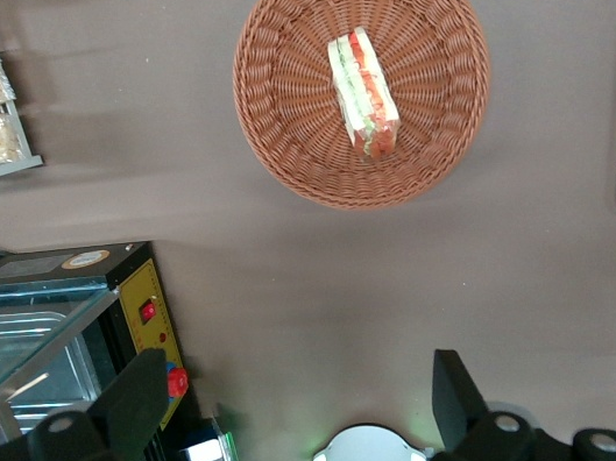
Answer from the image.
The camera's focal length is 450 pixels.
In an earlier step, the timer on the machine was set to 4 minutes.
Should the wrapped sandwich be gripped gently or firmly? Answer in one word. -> Gently
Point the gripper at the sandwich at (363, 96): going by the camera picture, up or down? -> up
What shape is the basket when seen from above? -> The basket is round.
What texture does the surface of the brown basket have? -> It has a woven, wicker-like texture.
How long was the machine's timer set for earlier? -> 4 minutes
